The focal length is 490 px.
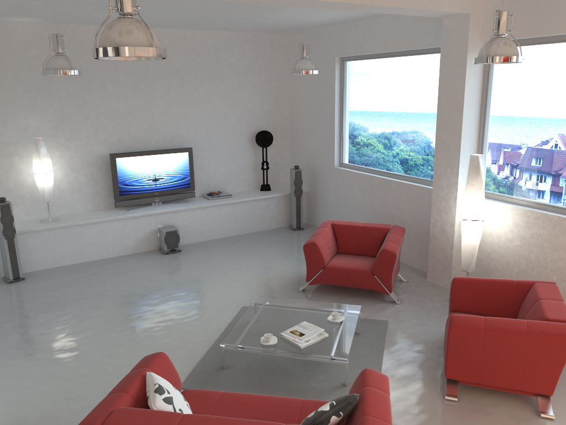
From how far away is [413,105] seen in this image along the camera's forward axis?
681 centimetres

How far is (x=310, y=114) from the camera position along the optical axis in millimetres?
8819

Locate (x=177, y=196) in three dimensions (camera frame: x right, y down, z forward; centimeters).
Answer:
(-182, -27, 841)

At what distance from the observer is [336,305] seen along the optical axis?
519 cm

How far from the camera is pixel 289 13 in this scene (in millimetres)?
6545

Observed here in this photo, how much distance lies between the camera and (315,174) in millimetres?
8945

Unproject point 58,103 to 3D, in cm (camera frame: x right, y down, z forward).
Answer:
(-339, -165, 742)

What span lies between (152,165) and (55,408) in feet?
15.4

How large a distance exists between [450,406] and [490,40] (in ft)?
9.82

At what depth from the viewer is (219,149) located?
29.1 ft

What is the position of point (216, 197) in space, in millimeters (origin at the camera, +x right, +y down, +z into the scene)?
(-1173, -268, 8636)

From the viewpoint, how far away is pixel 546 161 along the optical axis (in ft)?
17.2

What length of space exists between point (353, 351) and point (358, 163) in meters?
3.90

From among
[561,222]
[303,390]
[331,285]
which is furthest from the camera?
[331,285]

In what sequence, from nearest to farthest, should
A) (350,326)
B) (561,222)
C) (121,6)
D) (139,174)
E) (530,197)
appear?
(121,6), (350,326), (561,222), (530,197), (139,174)

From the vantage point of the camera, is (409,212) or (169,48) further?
(169,48)

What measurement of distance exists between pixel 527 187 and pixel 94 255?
6094mm

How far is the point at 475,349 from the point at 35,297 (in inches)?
206

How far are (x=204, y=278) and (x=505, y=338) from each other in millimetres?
4091

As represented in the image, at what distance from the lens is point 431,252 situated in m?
6.44

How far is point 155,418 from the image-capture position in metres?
2.78

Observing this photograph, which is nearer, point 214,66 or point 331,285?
point 331,285

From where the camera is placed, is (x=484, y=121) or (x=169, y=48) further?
(x=169, y=48)
